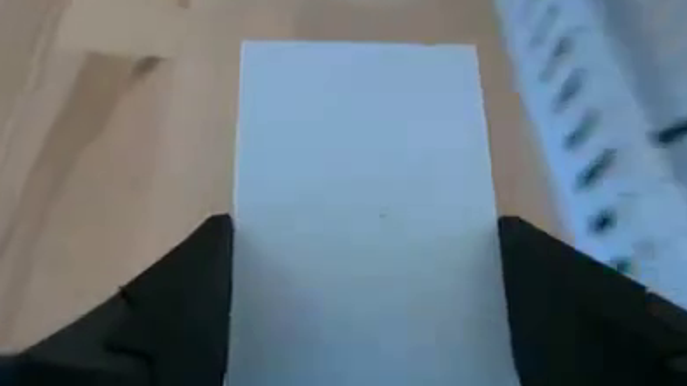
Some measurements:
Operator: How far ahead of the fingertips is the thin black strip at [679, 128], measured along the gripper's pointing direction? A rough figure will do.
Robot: 10 cm more.
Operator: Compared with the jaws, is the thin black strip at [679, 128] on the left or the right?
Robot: Right, that's it.
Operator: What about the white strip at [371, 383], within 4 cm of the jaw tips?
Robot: yes
